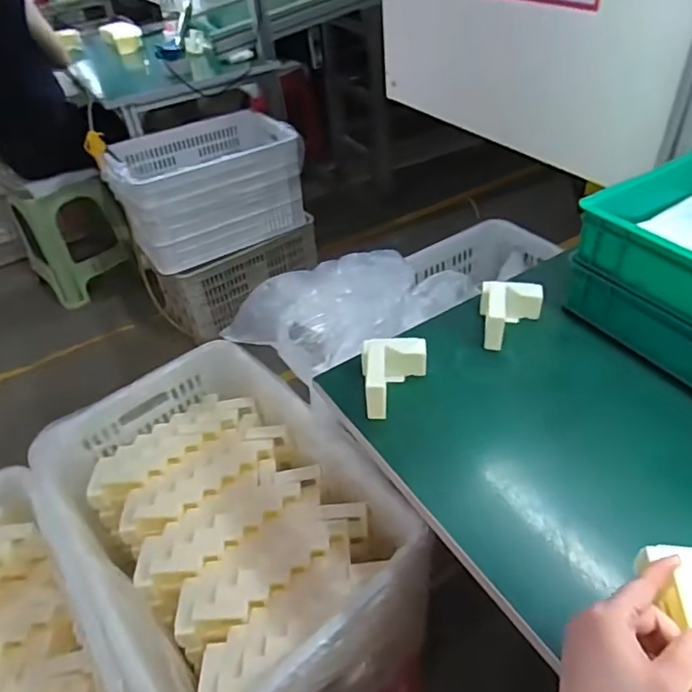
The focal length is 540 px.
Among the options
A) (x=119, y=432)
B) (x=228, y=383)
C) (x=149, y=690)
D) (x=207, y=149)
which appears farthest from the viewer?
(x=207, y=149)

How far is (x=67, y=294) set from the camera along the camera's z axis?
2024 millimetres

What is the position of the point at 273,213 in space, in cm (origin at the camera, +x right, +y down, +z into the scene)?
(-22.4, -40.7, 164.9)

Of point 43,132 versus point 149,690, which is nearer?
point 149,690

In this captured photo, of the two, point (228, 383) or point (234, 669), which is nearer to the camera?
point (234, 669)

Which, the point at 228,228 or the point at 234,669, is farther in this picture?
the point at 228,228

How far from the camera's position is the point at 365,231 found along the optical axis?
2.568 metres

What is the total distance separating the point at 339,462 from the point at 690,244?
1.795 ft

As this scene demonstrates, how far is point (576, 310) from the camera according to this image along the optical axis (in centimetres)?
70.7

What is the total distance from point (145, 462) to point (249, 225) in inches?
36.90

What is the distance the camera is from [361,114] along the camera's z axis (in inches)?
87.15

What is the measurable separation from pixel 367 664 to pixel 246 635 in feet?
0.556

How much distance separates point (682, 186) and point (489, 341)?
343mm

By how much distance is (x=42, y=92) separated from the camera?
1.793m

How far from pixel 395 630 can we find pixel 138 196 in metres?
1.265

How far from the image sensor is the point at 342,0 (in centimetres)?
182.7

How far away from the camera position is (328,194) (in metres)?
2.811

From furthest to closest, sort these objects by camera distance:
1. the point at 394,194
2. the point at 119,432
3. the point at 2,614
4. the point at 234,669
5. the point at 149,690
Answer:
1. the point at 394,194
2. the point at 119,432
3. the point at 2,614
4. the point at 234,669
5. the point at 149,690

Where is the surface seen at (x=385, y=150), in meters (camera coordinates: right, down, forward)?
(0.164, -0.810, 2.223)

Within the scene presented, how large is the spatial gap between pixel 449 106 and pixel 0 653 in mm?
1214

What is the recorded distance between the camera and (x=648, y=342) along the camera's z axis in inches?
24.99

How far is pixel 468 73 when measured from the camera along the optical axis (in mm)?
1072

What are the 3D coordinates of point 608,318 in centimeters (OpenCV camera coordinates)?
(32.8, -3.5, 67.1)
